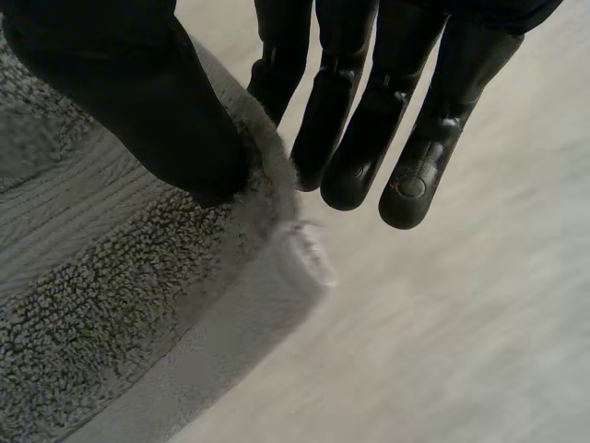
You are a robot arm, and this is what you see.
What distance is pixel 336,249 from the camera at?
~556 mm
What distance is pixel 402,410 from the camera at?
~536 mm
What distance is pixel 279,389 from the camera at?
~525 mm
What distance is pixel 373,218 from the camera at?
~564 mm
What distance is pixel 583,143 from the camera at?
~604 mm
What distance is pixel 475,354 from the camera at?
~553 mm
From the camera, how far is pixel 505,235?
~577 mm
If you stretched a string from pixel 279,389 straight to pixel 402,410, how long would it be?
~186 mm
